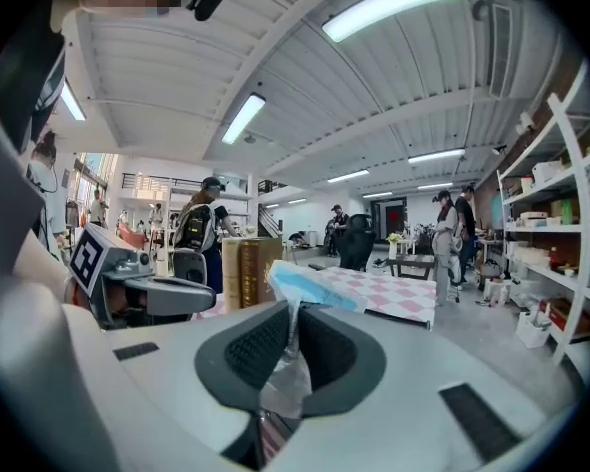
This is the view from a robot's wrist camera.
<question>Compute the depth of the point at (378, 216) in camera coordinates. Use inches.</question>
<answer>Maybe 221.4 in.</answer>
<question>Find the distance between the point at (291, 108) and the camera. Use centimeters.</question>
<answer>Roughly 195.5 cm from the viewpoint.</answer>
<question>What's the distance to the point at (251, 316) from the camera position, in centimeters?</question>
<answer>The depth is 8.2 cm.</answer>
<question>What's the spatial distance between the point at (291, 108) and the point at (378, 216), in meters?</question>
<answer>Looks like 5.188 m.</answer>
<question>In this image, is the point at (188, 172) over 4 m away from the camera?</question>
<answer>yes</answer>
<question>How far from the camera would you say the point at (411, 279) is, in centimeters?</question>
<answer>It's 65.6 cm away.</answer>
